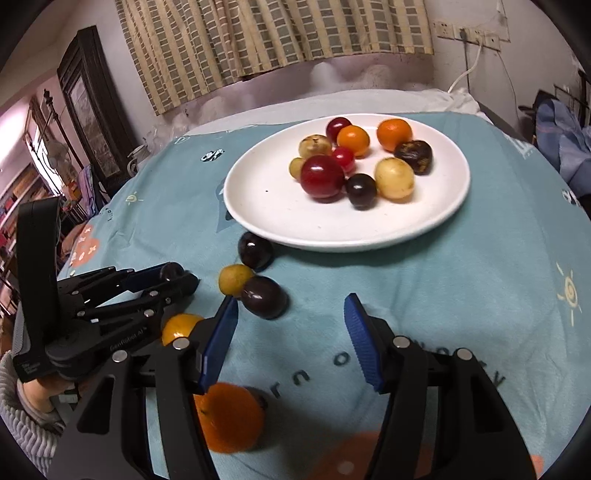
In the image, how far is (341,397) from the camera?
3.99 inches

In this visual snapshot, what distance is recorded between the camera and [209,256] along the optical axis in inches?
8.21

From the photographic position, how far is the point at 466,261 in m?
0.128

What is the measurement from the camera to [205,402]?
0.273 ft

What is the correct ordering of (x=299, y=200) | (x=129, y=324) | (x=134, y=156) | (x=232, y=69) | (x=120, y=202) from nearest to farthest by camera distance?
(x=129, y=324)
(x=299, y=200)
(x=120, y=202)
(x=232, y=69)
(x=134, y=156)

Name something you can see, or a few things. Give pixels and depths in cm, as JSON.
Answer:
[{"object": "yellow fruit", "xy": [234, 278], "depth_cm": 16.1}, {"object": "plate", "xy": [258, 206], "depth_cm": 22.7}]

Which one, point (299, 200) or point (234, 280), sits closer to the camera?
point (234, 280)

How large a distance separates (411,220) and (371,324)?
0.371 ft

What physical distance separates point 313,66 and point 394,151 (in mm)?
892

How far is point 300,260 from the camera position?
0.582 ft

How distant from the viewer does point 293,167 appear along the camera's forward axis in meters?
0.233

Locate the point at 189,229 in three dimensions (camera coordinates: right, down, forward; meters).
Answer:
(-0.122, -0.014, 0.248)

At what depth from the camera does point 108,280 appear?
151mm

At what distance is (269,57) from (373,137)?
0.724m

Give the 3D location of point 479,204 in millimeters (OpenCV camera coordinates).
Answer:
(163, -33, 147)

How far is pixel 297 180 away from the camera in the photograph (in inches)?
9.44

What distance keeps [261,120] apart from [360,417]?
1.848 feet

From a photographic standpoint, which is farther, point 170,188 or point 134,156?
point 134,156
